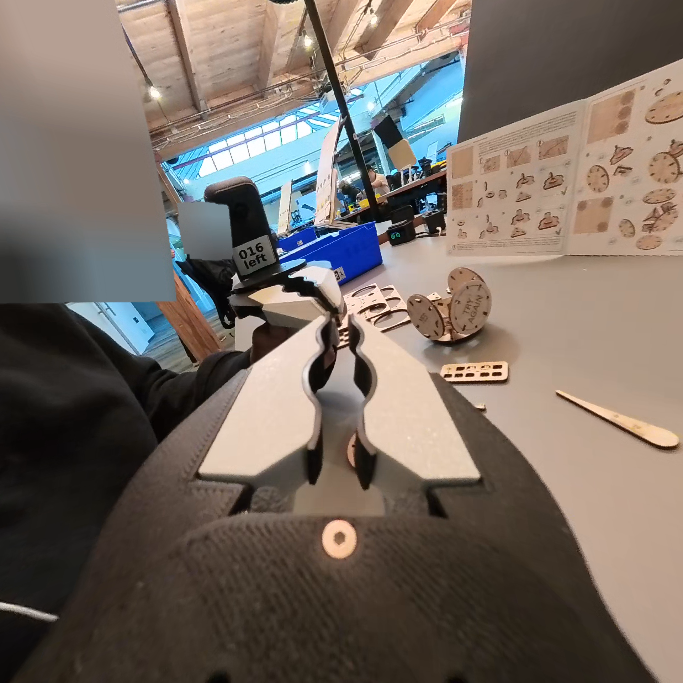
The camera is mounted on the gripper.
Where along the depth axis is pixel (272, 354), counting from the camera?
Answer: 0.102m.
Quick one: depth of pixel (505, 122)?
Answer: 0.433m.
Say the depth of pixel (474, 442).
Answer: 0.072m.
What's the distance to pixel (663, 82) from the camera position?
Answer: 0.267m.
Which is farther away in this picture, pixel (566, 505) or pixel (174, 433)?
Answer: Pixel (566, 505).
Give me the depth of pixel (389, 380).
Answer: 0.091m.
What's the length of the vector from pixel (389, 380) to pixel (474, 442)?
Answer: 0.029m.
